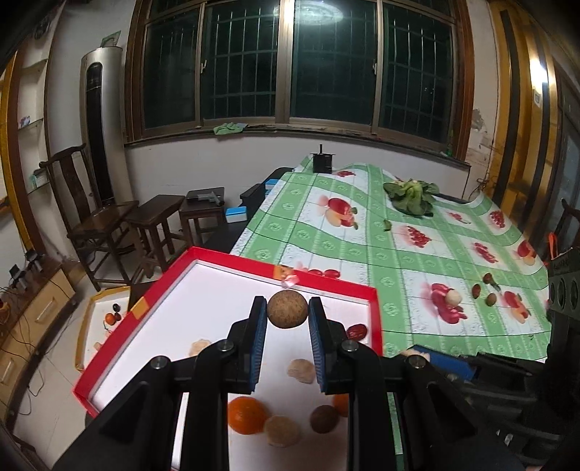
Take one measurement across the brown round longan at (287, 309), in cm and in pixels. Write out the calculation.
Actual size ≈ 2.2 cm
Edge pixels: (287, 288), (287, 329)
Size in pixels = 329 − 288 = 41 px
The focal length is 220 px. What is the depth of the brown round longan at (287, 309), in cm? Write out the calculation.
Depth = focal length × actual size ÷ size in pixels = 220 × 2.2 ÷ 41 = 11.8 cm
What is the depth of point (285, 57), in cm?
109.0
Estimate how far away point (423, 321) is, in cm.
24.9
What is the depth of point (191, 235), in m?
1.302
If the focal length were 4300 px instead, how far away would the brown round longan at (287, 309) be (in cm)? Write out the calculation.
Depth = focal length × actual size ÷ size in pixels = 4300 × 2.2 ÷ 41 = 230.7 cm
